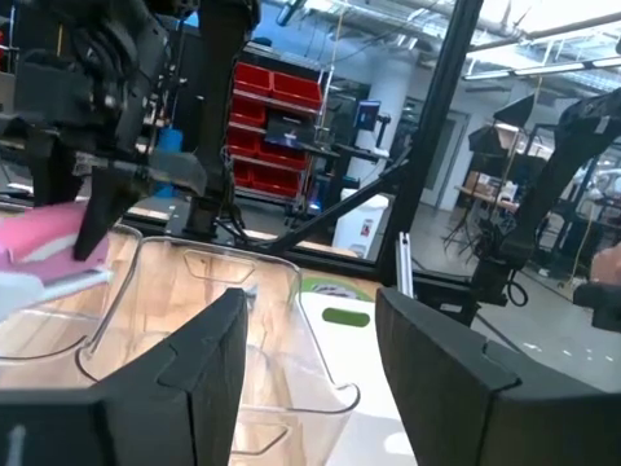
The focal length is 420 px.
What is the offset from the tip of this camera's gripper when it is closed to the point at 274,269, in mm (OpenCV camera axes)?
(-59, 38, 555)

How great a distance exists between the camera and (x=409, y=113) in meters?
5.20

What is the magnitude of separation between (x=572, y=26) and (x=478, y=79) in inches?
39.08

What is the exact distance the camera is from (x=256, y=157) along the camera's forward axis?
13.885 feet

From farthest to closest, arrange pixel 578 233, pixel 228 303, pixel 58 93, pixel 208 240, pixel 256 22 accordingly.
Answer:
pixel 578 233 > pixel 208 240 > pixel 256 22 > pixel 58 93 > pixel 228 303

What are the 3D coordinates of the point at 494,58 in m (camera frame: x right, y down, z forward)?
(2.160, -2.051, 5.115)

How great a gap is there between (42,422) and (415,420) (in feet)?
0.23

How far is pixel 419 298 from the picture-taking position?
88.4cm

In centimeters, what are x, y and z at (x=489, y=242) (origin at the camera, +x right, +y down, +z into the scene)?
(37.5, 2.1, 91.3)

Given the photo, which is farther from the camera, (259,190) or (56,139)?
(259,190)

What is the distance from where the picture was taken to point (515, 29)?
15.921 ft

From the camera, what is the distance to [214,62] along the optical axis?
61.4 cm

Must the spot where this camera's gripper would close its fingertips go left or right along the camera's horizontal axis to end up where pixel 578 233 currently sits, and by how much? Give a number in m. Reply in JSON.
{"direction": "right", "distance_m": 2.567}

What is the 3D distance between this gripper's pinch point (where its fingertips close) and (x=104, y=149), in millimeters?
256

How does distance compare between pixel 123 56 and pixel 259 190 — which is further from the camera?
pixel 259 190

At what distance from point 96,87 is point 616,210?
15.616ft

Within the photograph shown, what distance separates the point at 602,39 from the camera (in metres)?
4.75

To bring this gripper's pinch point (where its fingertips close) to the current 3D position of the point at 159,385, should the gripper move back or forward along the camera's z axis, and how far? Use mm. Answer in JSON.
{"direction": "back", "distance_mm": 53}

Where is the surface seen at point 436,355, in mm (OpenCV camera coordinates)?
(22, 22, 76)

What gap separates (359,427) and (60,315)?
1.113 ft

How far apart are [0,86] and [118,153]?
2.66m

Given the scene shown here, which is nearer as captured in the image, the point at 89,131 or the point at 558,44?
the point at 89,131

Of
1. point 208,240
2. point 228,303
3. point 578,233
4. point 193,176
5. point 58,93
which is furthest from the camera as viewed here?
point 578,233

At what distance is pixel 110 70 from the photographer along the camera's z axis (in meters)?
0.29

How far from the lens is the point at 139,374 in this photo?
0.198ft

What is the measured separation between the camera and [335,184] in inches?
176.81

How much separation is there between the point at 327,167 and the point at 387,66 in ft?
5.19
